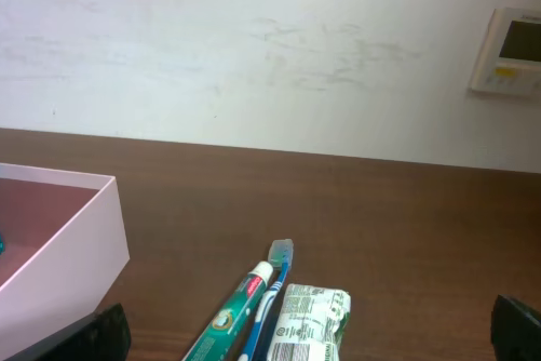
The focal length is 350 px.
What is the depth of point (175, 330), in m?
0.285
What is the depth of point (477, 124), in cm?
62.1
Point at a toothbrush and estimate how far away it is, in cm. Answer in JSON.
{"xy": [281, 253], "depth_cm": 36.0}
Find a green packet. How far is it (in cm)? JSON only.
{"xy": [302, 360], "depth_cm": 23.6}
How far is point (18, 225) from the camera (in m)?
0.328
